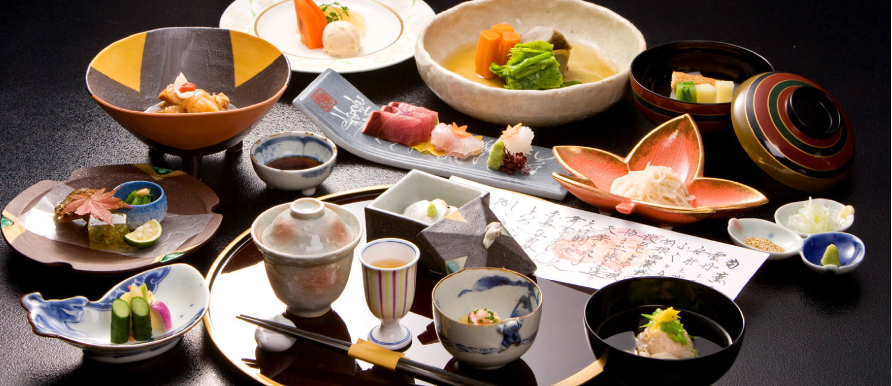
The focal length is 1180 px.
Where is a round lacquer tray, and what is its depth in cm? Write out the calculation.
Position in the image: (357, 323)
Opposite edges: (210, 307), (592, 355)
Span in pixels = √((592 − 210)² + (355 − 307)²) = 385 px
Physical span ≈ 29.3 cm
Distance from the camera = focal length × physical span / span in pixels = 1180 × 29.3 / 385 = 89.8 cm
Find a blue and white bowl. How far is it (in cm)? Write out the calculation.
Position in the image: (97, 314)
Opposite edges: (35, 330), (208, 298)
Span in pixels = √((208 − 35)² + (330 − 298)²) = 176 px
Physical span ≈ 13.1 cm
Distance from the camera = focal length × physical span / span in pixels = 1180 × 13.1 / 176 = 87.8 cm
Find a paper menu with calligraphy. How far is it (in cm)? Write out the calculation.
Position in the image: (615, 247)
Opposite edges: (452, 177), (752, 274)
Span in pixels = √((752 − 452)² + (274 − 177)²) = 315 px
Physical span ≈ 26.9 cm
Distance from the camera = focal length × physical span / span in pixels = 1180 × 26.9 / 315 = 100.8 cm
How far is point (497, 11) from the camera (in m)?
1.393
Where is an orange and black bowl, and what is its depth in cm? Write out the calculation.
Position in the image: (201, 66)
Opposite edges: (87, 87), (286, 84)
Span in pixels = √((286 − 87)² + (87 − 84)²) = 199 px
Physical span ≈ 19.8 cm
Distance from the camera = focal length × physical span / span in pixels = 1180 × 19.8 / 199 = 117.4 cm
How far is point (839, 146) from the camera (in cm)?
110.2
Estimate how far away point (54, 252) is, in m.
0.951
